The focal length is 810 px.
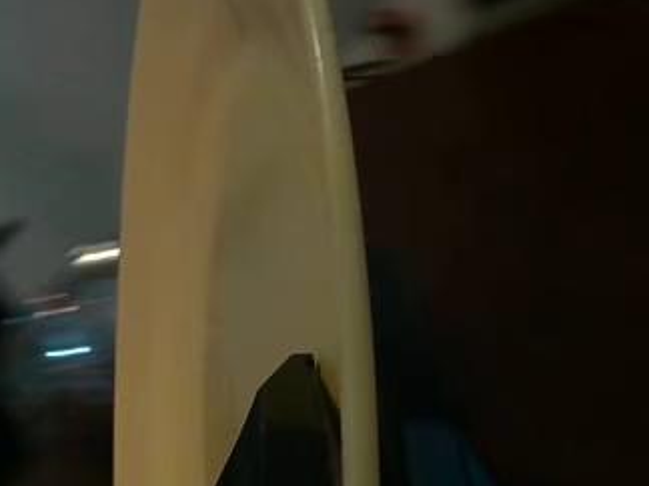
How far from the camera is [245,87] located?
6.61 inches

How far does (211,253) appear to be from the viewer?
19.8 cm

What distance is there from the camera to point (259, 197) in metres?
0.17

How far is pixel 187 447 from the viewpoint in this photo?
208 millimetres

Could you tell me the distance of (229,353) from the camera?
187mm

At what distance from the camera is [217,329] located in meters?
0.20

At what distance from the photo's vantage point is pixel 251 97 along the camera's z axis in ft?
0.54

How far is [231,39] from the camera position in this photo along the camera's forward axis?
17.1 centimetres
